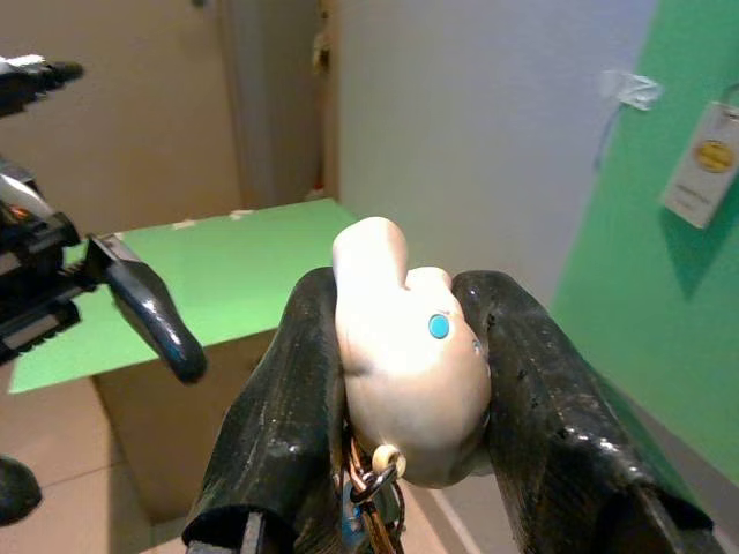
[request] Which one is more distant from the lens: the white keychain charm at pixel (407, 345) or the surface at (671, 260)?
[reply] The surface at (671, 260)
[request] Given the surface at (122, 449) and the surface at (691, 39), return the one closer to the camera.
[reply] The surface at (691, 39)
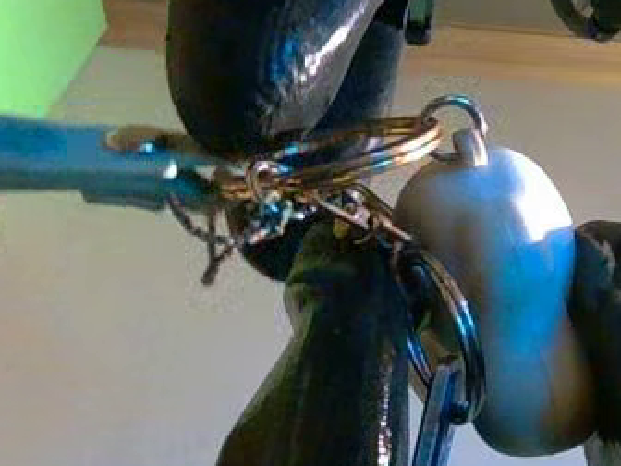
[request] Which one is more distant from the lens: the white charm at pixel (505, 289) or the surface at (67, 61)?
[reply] The surface at (67, 61)
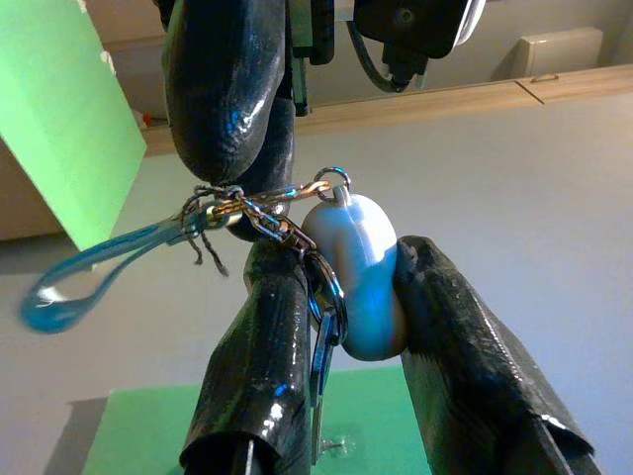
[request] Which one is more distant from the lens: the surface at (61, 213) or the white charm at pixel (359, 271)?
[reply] The surface at (61, 213)
